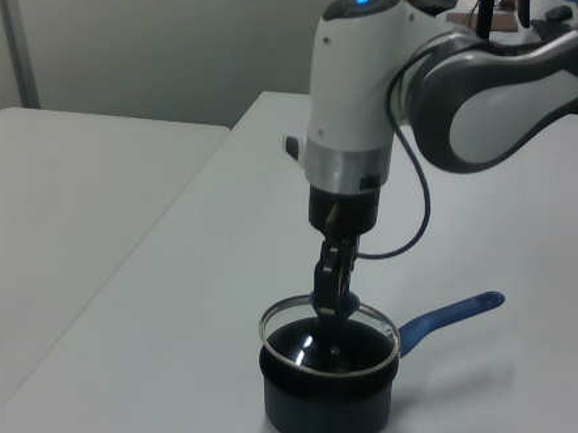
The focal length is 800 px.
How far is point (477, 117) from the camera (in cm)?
66.7
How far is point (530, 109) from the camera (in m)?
0.675
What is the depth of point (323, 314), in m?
0.897
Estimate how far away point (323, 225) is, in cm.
83.8
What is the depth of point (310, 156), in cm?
80.5
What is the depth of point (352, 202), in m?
0.813
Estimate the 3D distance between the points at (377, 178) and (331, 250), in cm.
9.4
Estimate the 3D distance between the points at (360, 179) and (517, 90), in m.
0.174
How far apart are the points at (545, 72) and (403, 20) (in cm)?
13.6
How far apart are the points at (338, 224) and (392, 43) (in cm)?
18.9
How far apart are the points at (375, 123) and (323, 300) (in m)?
0.201
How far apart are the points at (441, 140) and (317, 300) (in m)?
0.238
